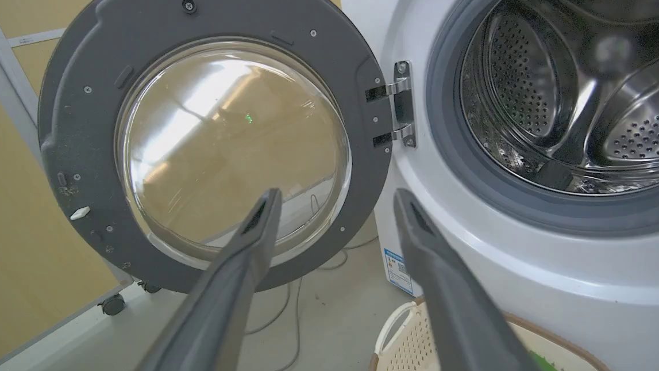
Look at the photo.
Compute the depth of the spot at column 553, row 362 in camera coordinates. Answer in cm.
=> 40.1 centimeters
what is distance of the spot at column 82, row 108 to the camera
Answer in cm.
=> 31.0 centimeters
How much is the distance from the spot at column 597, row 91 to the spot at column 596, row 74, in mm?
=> 35 millimeters
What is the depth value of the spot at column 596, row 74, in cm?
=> 53.3 centimeters
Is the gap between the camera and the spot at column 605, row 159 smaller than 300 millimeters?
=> no
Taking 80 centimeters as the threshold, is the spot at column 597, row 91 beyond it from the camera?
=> no
